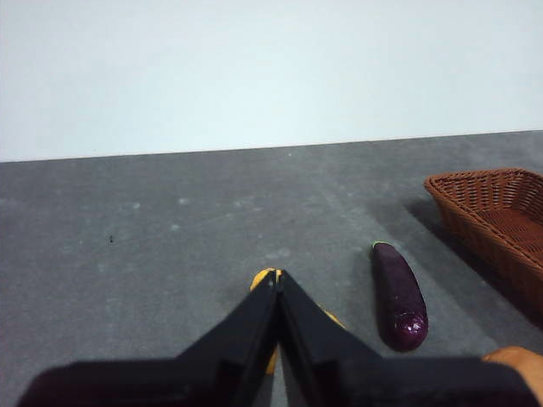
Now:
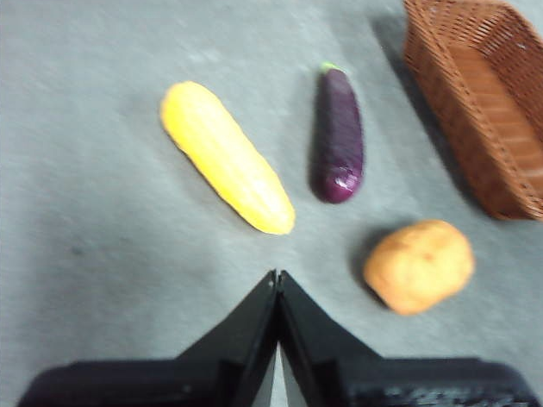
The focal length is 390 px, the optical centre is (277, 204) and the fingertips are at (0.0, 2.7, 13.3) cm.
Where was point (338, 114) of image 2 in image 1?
[391, 272]
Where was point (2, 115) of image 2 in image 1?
[138, 315]
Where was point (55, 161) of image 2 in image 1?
[173, 342]
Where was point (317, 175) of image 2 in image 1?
[386, 327]
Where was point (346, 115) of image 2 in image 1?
[398, 272]
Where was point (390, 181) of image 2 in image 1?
[462, 326]
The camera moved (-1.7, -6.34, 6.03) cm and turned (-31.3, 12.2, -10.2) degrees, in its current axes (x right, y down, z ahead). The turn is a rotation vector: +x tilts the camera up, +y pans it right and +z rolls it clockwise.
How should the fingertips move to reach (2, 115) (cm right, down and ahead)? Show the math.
Same point in image 1: (138, 315)
Lens distortion: small
Corrected for the turn = (138, 315) rotated by (31.3, -12.2, 10.2) degrees = (31, 58)
Shift in y = 58 - 115 = -57 px
Pixels from centre = 58 - 204 = -146 px
Depth = (focal length * move down - pixels from centre * move ahead) / shift = (390 * (-6.34) - (-146) * 6.03) / (-57) = (-2472.6 - (-880.38)) / (-57) = -1592.22 / (-57) = 27.9 cm
Right of the camera = (x - centre x) * depth / focal length = (2 - 277) * 27.9 / 390 = -19.7 cm
Down from the camera = (y - centre y) * depth / focal length = (115 - 204) * 27.9 / 390 = -6.4 cm
From the fingertips = (right, down, depth) - fingertips = (-19.7, -6.4, 27.9) - (0.0, 2.7, 13.3) = (-19.7, -9.1, 14.6) cm
Between the fingers? no
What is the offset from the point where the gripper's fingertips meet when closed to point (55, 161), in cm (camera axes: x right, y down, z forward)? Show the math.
Same point in image 1: (173, 342)
Lens distortion: small
Corrected for the turn = (173, 342) rotated by (31.3, -12.2, 10.2) degrees = (75, 95)
Shift in y = 95 - 161 = -66 px
Pixels from centre = 95 - 204 = -109 px
Depth = (focal length * move down - pixels from centre * move ahead) / shift = (390 * (-6.34) - (-109) * 6.03) / (-66) = (-2472.6 - (-657.27)) / (-66) = -1815.33 / (-66) = 27.5 cm
Right of the camera: about -15.5 cm
Down from the camera: about -3.0 cm
From the fingertips = (right, down, depth) - fingertips = (-15.5, -3.0, 27.5) - (0.0, 2.7, 13.3) = (-15.5, -5.7, 14.2) cm
Between the fingers? no
